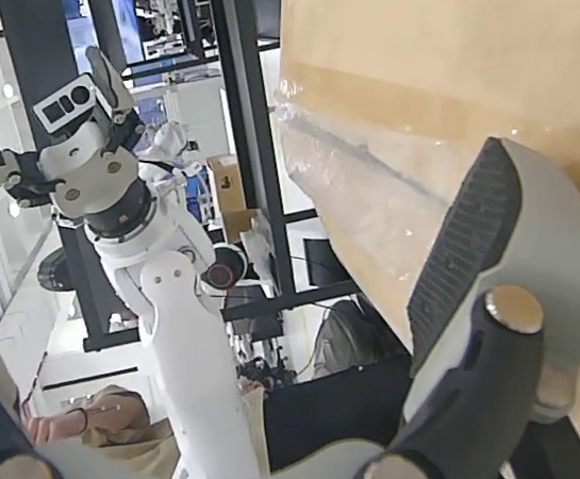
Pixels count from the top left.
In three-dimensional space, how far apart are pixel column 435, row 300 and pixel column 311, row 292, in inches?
Roughly 30.6 in.
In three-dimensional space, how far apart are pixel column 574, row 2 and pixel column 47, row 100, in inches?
Roughly 17.6 in.
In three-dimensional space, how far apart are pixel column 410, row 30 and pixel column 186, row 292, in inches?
Roughly 14.5 in.
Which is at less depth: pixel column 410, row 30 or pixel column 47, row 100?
Pixel column 410, row 30.
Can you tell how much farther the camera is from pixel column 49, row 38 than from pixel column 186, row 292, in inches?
Roughly 10.6 in.
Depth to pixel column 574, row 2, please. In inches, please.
Roughly 3.8 in.
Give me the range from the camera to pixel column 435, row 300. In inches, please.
Roughly 3.6 in.
